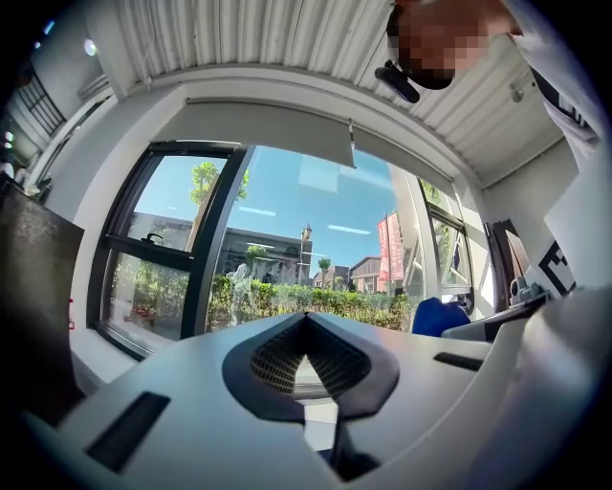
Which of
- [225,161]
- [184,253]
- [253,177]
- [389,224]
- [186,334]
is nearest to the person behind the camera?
[186,334]

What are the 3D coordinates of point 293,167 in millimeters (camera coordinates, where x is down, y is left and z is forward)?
(-667, 102, 1183)

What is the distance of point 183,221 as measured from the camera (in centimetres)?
74.2

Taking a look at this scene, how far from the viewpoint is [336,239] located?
1.047 m

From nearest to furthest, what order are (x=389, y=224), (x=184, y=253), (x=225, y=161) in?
(x=184, y=253) < (x=225, y=161) < (x=389, y=224)

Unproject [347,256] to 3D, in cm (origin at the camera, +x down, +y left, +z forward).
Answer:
(10.1, -31.0, 102.5)

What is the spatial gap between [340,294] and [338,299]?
1.50 inches

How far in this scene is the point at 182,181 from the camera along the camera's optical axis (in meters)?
0.805

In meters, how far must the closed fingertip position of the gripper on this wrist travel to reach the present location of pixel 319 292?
0.828

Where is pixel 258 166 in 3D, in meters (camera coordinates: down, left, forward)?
(-0.647, 0.387, 1.105)

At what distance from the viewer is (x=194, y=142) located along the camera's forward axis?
808mm

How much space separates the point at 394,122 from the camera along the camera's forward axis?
1.087m

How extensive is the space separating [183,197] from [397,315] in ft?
5.904

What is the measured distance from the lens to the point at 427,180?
125.1 centimetres

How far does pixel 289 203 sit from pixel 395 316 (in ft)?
3.986

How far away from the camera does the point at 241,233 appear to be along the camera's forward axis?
87.0 cm

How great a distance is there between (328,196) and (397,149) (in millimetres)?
1012

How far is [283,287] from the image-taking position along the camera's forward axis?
839 mm

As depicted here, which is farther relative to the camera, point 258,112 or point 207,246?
point 258,112

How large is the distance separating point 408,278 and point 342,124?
155.4 centimetres

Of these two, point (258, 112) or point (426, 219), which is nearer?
point (258, 112)

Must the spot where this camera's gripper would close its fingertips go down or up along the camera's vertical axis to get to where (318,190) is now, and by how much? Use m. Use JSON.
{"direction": "up", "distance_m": 0.487}

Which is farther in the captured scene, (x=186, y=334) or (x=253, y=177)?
(x=253, y=177)

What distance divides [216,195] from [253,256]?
1.387 feet

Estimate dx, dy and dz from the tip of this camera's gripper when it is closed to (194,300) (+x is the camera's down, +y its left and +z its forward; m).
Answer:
(0.227, 0.540, 0.466)

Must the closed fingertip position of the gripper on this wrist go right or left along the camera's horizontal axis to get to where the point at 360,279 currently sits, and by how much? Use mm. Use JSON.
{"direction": "right", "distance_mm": 398}

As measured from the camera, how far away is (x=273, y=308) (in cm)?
78.9
